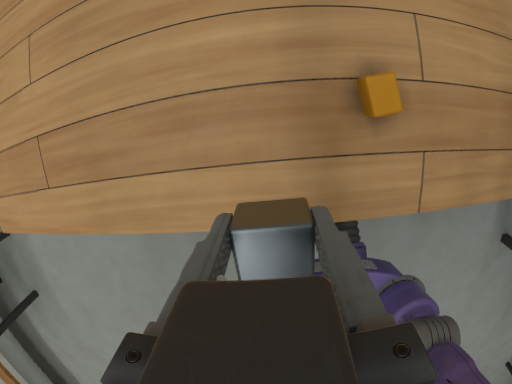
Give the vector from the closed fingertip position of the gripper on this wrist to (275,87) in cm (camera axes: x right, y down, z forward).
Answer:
(1.8, -17.4, 18.7)

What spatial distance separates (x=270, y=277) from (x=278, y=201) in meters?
0.051

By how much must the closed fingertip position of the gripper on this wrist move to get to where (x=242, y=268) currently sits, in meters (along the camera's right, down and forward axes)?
(-0.019, 0.028, -0.014)

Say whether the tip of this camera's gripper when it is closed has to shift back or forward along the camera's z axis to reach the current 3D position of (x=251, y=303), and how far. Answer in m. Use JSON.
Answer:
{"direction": "back", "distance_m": 0.125}

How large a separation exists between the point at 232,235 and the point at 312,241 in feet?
0.152

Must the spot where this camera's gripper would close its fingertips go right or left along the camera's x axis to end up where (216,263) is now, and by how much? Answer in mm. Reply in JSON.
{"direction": "left", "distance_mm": 29}

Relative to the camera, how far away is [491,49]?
0.929 feet

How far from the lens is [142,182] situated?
0.417 meters

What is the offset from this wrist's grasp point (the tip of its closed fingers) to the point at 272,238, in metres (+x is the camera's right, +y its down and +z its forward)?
(-0.001, 0.007, -0.024)

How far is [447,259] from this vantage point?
4.277ft

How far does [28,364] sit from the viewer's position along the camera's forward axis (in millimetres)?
2711

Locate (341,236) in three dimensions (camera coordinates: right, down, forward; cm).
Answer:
(4.2, 2.2, 12.0)

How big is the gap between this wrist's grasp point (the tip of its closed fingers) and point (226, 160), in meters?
0.245

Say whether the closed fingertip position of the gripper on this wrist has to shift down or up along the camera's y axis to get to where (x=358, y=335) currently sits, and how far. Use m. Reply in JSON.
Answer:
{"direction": "down", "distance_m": 0.017}

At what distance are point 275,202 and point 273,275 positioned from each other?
0.160 feet

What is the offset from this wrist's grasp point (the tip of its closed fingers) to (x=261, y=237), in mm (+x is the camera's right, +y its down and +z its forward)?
(-8, 7, -23)

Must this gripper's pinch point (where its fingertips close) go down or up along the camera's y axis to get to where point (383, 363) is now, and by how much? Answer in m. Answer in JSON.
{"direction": "down", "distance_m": 0.020}

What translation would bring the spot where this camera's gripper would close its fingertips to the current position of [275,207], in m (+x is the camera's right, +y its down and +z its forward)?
(0.002, -0.009, -0.003)

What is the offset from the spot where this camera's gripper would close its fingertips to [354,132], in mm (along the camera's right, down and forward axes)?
(142, -111, 200)

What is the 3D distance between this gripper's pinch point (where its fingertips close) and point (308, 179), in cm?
24.4
